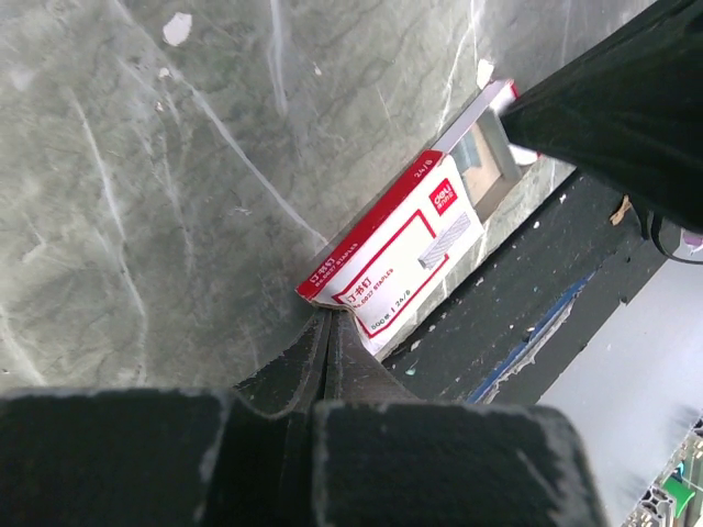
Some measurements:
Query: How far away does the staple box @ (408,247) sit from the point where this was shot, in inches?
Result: Roughly 5.8 inches.
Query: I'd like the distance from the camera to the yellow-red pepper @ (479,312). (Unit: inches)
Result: I don't see a yellow-red pepper.
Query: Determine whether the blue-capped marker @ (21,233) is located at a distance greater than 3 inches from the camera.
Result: There isn't a blue-capped marker in this view.
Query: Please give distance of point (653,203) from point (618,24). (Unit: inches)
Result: Roughly 4.2 inches.
